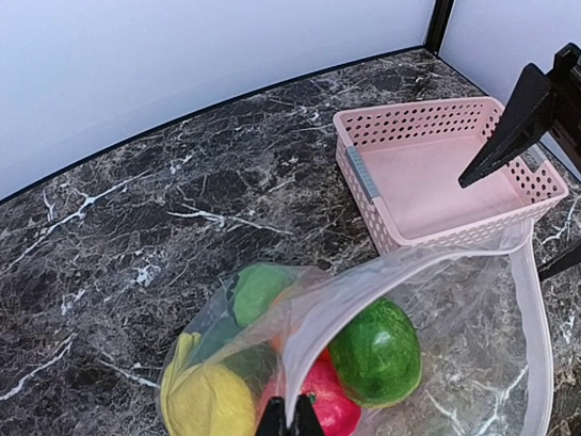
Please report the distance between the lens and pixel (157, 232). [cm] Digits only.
45.4

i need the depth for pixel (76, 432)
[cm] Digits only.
30.6

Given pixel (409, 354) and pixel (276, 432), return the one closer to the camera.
pixel (276, 432)

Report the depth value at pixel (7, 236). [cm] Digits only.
44.3

